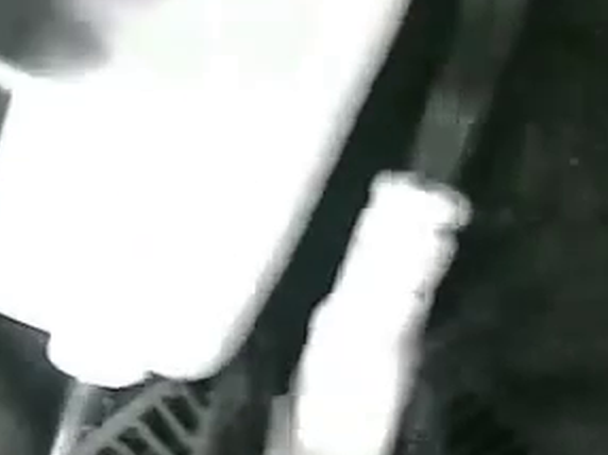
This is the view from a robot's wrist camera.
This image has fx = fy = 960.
* **lens-to-pixel <373, 451> distance:** 0.108 metres.
* **pixel <447, 217> distance from lens:** 0.101 metres.
* **straight-line distance pixel <92, 383> to pixel <137, 120>:** 0.037 metres.
